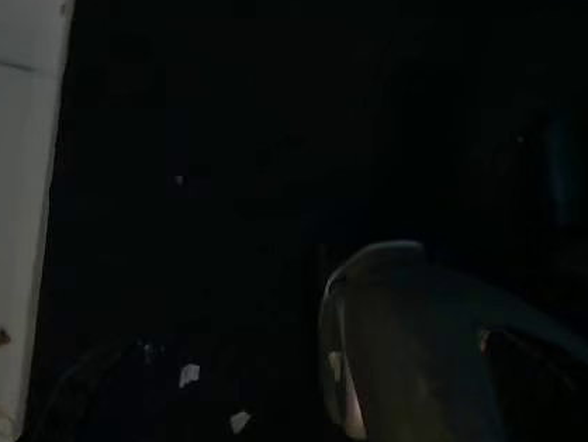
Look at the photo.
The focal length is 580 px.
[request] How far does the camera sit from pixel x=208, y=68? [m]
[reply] Estimated at 0.541 metres.
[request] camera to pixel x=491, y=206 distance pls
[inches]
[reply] I'd estimate 22.1 inches.
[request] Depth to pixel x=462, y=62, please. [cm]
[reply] I'd say 55.4 centimetres.
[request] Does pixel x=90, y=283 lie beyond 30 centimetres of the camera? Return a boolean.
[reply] true
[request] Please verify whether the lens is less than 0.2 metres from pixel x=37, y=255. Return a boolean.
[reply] false
